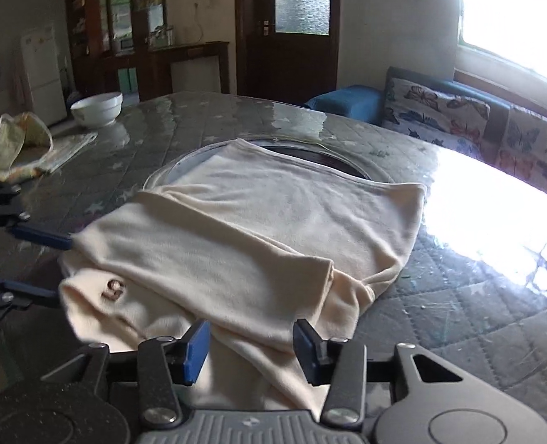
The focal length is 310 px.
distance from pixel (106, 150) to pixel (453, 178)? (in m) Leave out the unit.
0.582

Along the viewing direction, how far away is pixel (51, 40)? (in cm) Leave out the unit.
273.9

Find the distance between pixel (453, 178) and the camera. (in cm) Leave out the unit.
42.5

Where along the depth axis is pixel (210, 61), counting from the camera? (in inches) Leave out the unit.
92.9

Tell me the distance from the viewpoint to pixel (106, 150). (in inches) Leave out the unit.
19.0

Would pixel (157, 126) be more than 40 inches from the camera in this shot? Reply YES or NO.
NO

